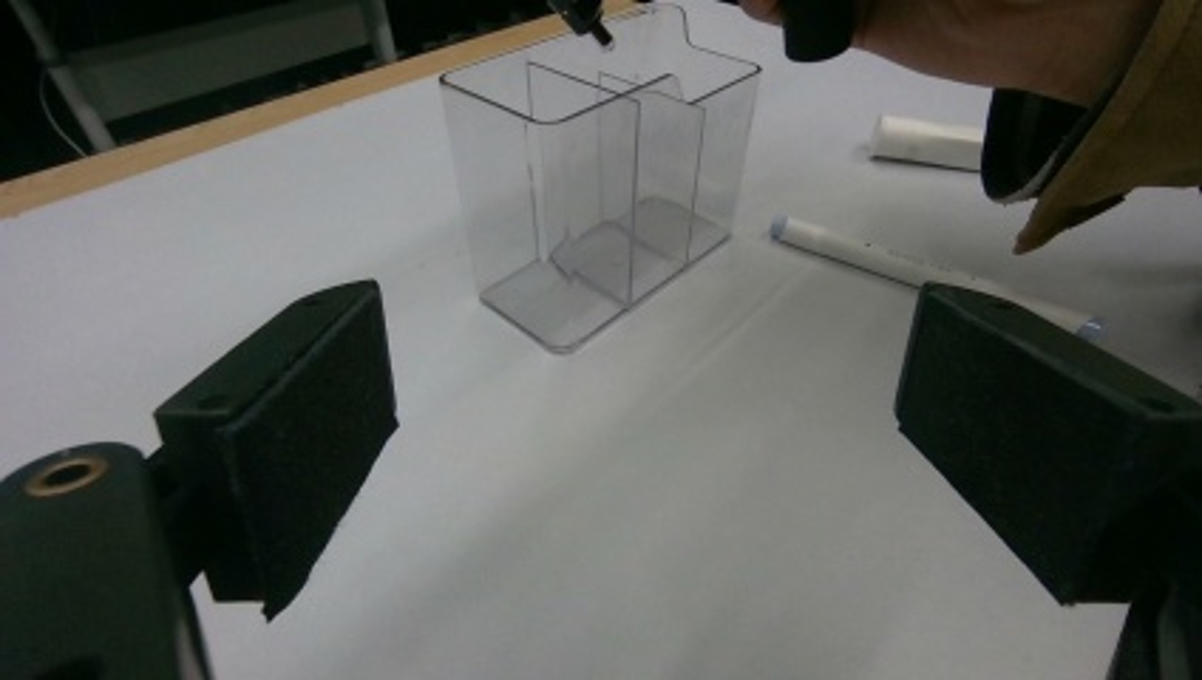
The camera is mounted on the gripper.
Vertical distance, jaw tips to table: 106 millimetres
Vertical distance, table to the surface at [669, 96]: 95 millimetres
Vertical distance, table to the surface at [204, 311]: 0 millimetres
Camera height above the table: 184 millimetres
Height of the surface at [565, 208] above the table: 70 millimetres
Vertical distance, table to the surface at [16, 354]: 0 millimetres
